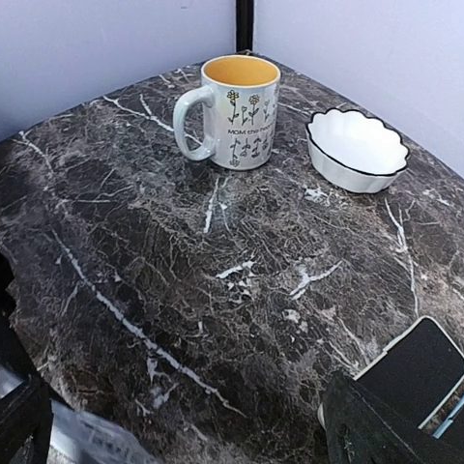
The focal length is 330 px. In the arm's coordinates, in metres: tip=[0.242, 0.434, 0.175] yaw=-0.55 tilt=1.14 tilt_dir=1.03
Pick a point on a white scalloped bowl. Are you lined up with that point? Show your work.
White scalloped bowl: at (361, 155)
Going straight down, the gripper lands at: (196, 438)
Error right in the image ≈ 0.228 m
Error up in the image ≈ 0.311 m
Image right, in the arm's axes = (cos(yaw), sin(yaw)) = (cos(-0.55), sin(-0.55)) = (0.853, -0.523)
Image up, in the arm's axes = (-sin(yaw), cos(yaw)) = (0.523, 0.853)
Move = error right × image right + error up × image up = 0.228 × (0.853, -0.523) + 0.311 × (0.523, 0.853) = (0.357, 0.146) m
Target = tip + move = (0.242, 0.434) + (0.357, 0.146) = (0.599, 0.580) m
Distance to move = √(0.357² + 0.146²) = 0.386 m
Lined up (within 0.02 m)? 0.386 ≥ 0.02, so no
